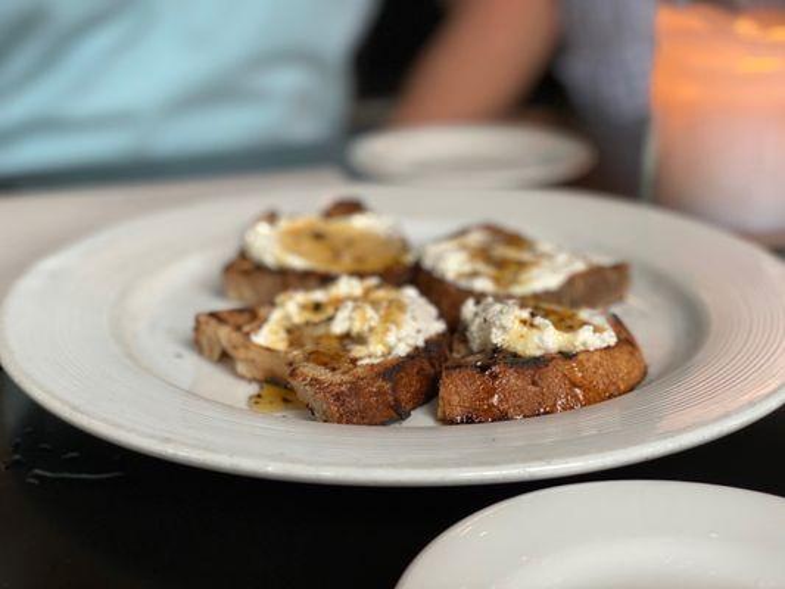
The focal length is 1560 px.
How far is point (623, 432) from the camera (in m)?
0.527
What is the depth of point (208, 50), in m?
1.143
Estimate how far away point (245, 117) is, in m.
1.175
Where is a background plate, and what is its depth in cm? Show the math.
Location: (472, 156)
Edge pixels: (348, 156), (595, 156)
Size in pixels = 595 − 348 = 247 px
Real size ≈ 15.0 cm
Depth = focal length × real size ÷ size in pixels = 1560 × 15.0 ÷ 247 = 94.7 cm
